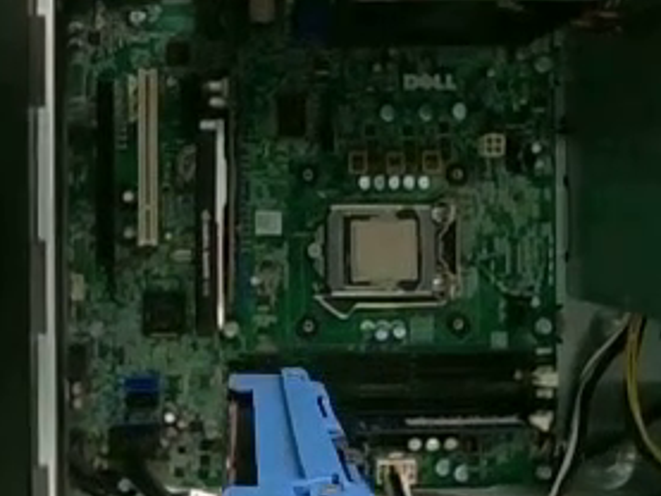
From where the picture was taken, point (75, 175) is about 45.6 cm away.
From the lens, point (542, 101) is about 48.1 cm away.
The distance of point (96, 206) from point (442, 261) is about 17.2 cm.
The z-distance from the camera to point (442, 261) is 47.3 cm.
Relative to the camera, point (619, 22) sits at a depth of 42.3 cm.
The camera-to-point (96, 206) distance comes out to 45.3 cm.
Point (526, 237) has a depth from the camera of 48.3 cm.
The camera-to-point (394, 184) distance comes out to 46.7 cm.
